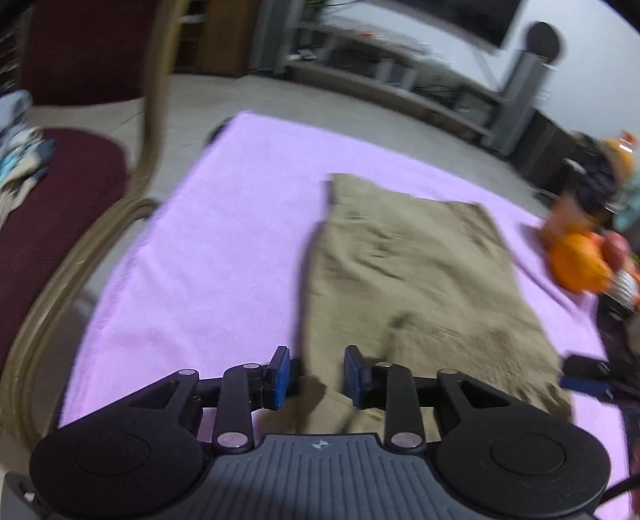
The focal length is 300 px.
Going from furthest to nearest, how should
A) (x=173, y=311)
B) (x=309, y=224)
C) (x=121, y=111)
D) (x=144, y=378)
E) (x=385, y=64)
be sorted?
1. (x=385, y=64)
2. (x=121, y=111)
3. (x=309, y=224)
4. (x=173, y=311)
5. (x=144, y=378)

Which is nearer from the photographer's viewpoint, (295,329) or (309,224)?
(295,329)

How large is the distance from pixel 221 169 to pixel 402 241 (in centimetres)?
22.6

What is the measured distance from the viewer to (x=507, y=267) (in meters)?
0.333

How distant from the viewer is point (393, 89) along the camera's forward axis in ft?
5.522

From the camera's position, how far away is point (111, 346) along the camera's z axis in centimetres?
17.3

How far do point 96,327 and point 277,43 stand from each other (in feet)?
7.196

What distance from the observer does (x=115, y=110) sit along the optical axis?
1.131 m

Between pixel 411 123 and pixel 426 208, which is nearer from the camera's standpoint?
pixel 426 208

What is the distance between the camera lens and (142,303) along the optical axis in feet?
0.660

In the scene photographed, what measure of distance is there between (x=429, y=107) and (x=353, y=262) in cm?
225.7

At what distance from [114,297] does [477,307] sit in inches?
13.19

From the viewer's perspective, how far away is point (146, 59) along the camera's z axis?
21.3 cm

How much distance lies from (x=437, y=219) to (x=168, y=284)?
0.314 meters

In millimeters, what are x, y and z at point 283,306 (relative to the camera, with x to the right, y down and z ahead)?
(-30, 19, 235)

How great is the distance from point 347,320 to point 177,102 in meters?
1.673

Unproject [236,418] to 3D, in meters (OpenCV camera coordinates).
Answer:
(-0.022, 0.035, 0.068)

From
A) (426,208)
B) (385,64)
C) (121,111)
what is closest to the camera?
(426,208)

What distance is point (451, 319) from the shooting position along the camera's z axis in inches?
10.06

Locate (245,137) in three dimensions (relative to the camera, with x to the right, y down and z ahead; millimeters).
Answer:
(-111, -212, 388)

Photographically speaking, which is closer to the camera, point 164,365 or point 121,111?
point 164,365

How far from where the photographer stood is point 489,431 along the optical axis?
58 mm

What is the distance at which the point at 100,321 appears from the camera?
180 mm
